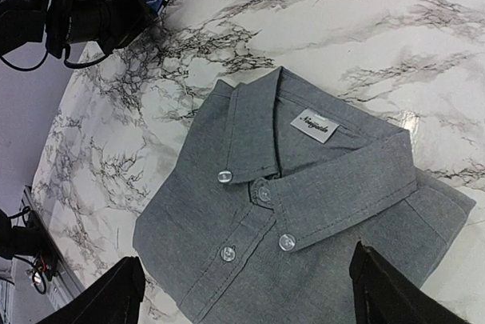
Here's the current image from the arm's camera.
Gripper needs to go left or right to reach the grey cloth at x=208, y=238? Left
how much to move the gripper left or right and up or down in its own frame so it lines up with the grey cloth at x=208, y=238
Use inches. 1.0 inches left and 3.4 inches down
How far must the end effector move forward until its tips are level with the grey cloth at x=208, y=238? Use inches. 3.8 inches
